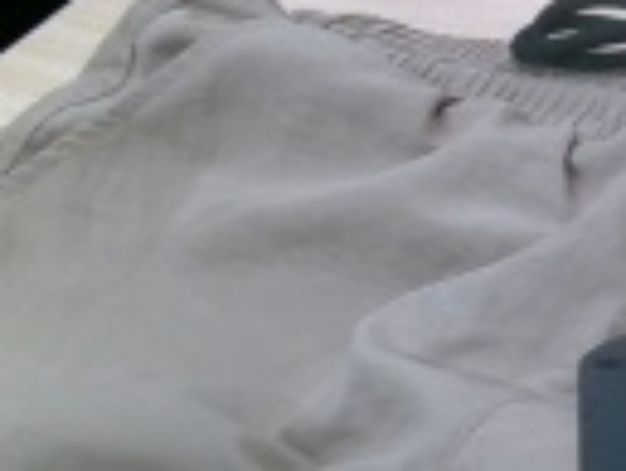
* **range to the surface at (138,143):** 34.1cm
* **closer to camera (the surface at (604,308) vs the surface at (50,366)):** The surface at (604,308)
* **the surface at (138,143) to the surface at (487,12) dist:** 12.6cm
